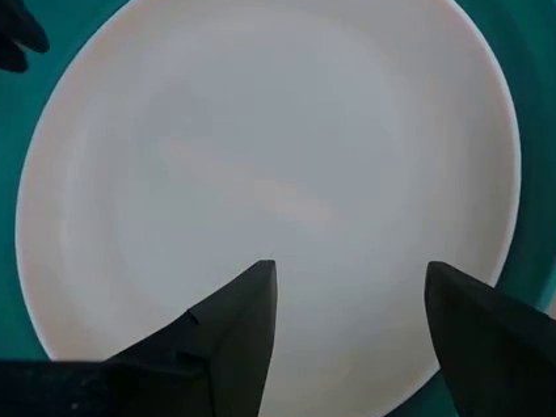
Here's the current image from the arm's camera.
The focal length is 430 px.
In this image, which is closer: pixel (505,302) or pixel (112,274)? Answer: pixel (505,302)
Which has the larger distance to the camera, pixel (289,238) or pixel (75,164)? Answer: pixel (75,164)
What's the depth to pixel (336,59)? Answer: 7.0 inches
Tell me how far it is between pixel (466,346) and pixel (336,59). Answer: 5.2 inches
Measure the straight-line distance from pixel (112,274) to pixel (289,238). Answer: 3.2 inches
In the actual world, pixel (502,404) is how far from pixel (505,302)? Answer: 0.7 inches
What is the distance between the camera and pixel (502,404)? Answer: 2.7 inches
